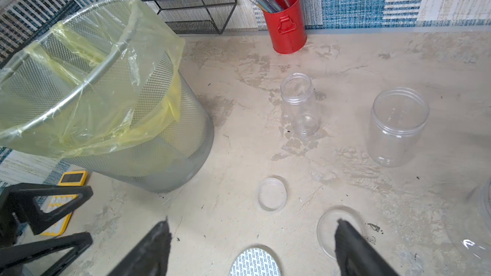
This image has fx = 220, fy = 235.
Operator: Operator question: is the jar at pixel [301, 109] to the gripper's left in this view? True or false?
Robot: False.
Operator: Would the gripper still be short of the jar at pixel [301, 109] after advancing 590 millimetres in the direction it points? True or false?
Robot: False.
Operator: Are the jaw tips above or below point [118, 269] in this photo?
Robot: Above.
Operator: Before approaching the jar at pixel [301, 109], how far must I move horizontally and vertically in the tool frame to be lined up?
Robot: 79 millimetres to the right, then 78 millimetres down.
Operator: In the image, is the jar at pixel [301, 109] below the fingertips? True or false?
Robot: False.
